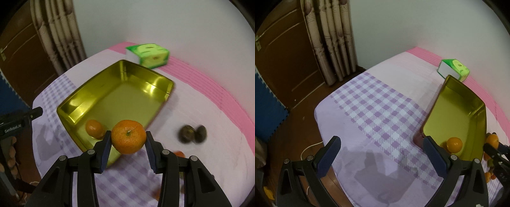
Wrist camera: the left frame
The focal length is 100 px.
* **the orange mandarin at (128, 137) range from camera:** 95 millimetres
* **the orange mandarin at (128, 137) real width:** 37 millimetres
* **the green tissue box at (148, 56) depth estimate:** 266 millimetres
